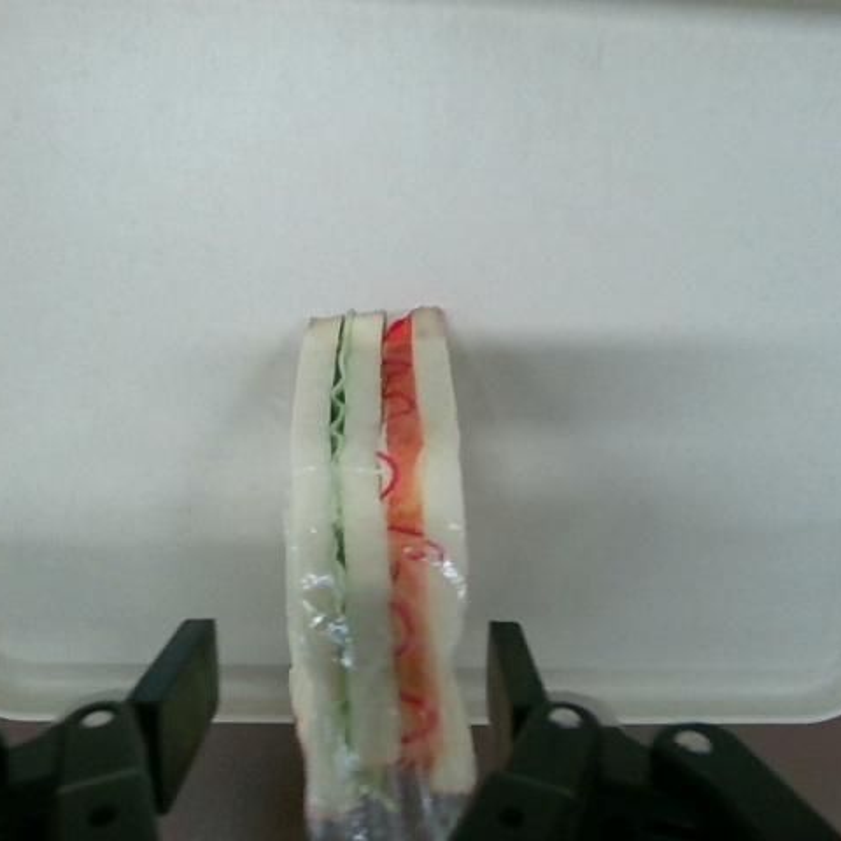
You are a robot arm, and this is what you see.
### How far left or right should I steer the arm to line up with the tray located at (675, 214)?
right 10.4 centimetres

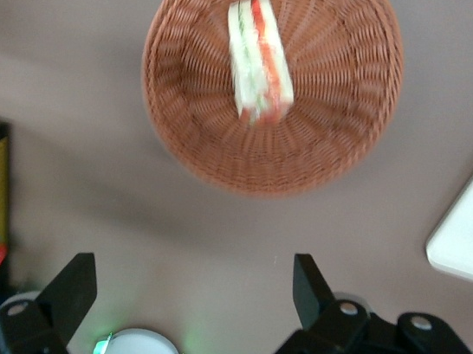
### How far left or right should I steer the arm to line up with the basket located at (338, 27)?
right 14.9 centimetres

